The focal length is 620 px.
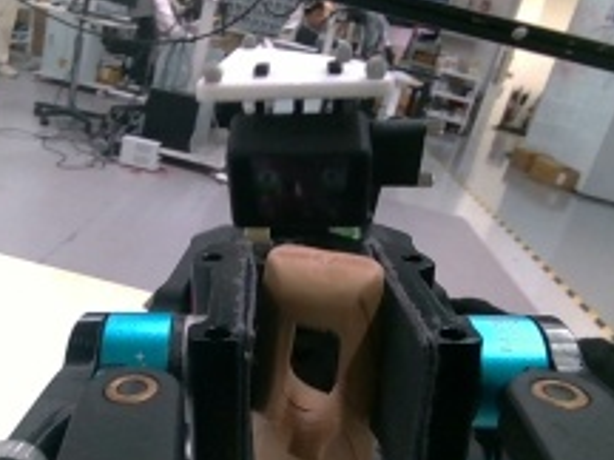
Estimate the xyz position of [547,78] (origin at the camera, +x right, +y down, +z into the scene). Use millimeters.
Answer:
(1829, -1161, 4996)

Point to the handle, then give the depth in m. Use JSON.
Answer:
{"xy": [314, 350], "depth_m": 0.091}

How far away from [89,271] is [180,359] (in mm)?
2046

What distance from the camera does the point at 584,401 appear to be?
7.1 centimetres

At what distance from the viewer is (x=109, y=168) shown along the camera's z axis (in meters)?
3.121

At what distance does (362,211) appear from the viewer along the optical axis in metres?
0.190

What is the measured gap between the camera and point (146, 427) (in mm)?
62

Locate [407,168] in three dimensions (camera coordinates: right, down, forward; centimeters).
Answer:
(3.1, -1.9, 19.5)

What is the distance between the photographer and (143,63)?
3.755 meters

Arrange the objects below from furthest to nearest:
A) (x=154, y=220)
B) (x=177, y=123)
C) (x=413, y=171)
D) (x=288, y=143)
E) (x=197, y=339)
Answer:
(x=177, y=123) > (x=154, y=220) > (x=413, y=171) > (x=288, y=143) > (x=197, y=339)

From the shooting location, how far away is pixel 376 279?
0.093 metres

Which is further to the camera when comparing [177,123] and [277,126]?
[177,123]

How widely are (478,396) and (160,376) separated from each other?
40 mm

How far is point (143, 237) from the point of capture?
239.7 centimetres

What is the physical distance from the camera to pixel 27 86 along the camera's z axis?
4109 mm

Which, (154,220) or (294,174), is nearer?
(294,174)

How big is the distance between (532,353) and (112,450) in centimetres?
5.5

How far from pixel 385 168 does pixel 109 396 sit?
0.141m
